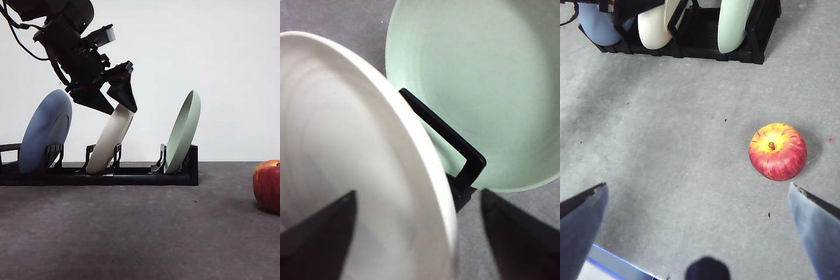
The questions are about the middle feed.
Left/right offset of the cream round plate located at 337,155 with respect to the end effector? For the cream round plate located at 337,155: 0.056 m to the left.
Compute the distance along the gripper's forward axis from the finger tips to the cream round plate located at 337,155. 0.059 m in the pointing direction.
